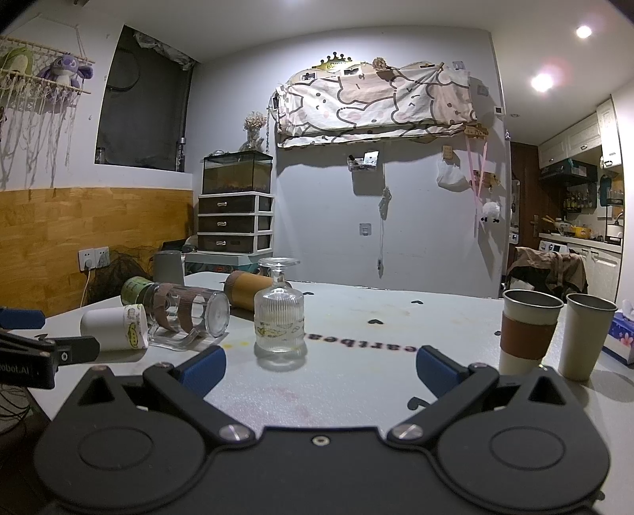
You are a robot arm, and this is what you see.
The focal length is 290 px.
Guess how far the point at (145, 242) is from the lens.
roughly 1.29 m

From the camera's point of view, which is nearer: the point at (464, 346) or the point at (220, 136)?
the point at (464, 346)

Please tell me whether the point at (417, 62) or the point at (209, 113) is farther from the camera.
the point at (209, 113)

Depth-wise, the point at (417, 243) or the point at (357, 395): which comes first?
the point at (357, 395)

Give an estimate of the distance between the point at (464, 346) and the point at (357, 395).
roughly 0.21 m

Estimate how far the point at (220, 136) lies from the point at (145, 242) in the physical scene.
roughly 0.73 m

